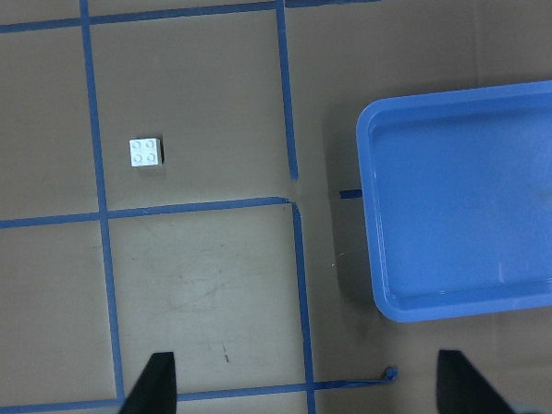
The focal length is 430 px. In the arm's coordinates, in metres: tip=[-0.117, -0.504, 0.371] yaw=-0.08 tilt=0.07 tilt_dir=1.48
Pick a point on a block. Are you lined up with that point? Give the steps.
Block: pixel (146, 150)
Spot straight below the gripper: (285, 237)
Error right in the image ≈ -0.172 m
Error up in the image ≈ 0.112 m
Image right, in the arm's axes = (cos(yaw), sin(yaw)) = (cos(-0.08), sin(-0.08)) = (0.997, -0.080)
Image up, in the arm's axes = (-sin(yaw), cos(yaw)) = (0.080, 0.997)
Move = error right * image right + error up * image up = -0.172 * (0.997, -0.080) + 0.112 * (0.080, 0.997) = (-0.163, 0.125) m
New position = tip + move = (-0.117, -0.504) + (-0.163, 0.125) = (-0.280, -0.379) m
Distance to move = sqrt((-0.163)^2 + 0.125^2) = 0.205 m
Lined up (within 0.02 m)? 0.205 >= 0.02, so no
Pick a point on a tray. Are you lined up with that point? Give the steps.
Tray: pixel (464, 168)
Spot straight below the gripper: (285, 237)
Error right in the image ≈ 0.224 m
Error up in the image ≈ 0.086 m
Image right, in the arm's axes = (cos(yaw), sin(yaw)) = (cos(-0.08), sin(-0.08)) = (0.997, -0.080)
Image up, in the arm's axes = (-sin(yaw), cos(yaw)) = (0.080, 0.997)
Move = error right * image right + error up * image up = 0.224 * (0.997, -0.080) + 0.086 * (0.080, 0.997) = (0.230, 0.068) m
New position = tip + move = (-0.117, -0.504) + (0.230, 0.068) = (0.113, -0.436) m
Distance to move = sqrt(0.230^2 + 0.068^2) = 0.240 m
Lined up (within 0.02 m)? 0.240 >= 0.02, so no
